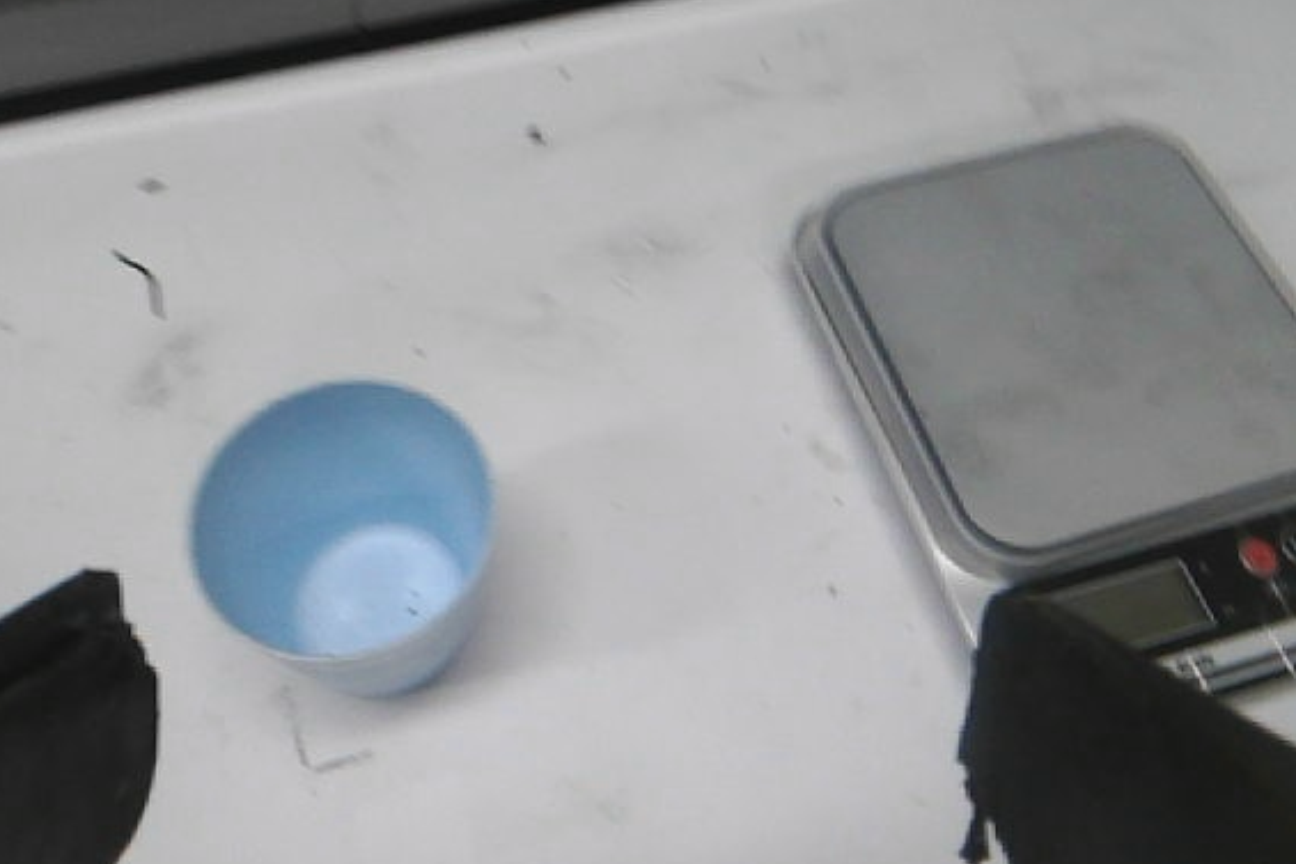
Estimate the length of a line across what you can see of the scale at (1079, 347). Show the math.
Real span ≈ 18.7 cm
Opposite edges: (982, 153), (1237, 684)
Apparent span = √((1237 − 982)² + (684 − 153)²) = 589 px
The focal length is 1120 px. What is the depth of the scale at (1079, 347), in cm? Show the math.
Depth = focal length × real span / apparent span = 1120 × 18.7 / 589 = 35.6 cm
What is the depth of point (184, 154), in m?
0.433
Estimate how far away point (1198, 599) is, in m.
0.337
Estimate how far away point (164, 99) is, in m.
0.448
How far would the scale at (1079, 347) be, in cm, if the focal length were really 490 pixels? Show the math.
Depth = focal length × real span / apparent span = 490 × 18.7 / 589 = 15.6 cm
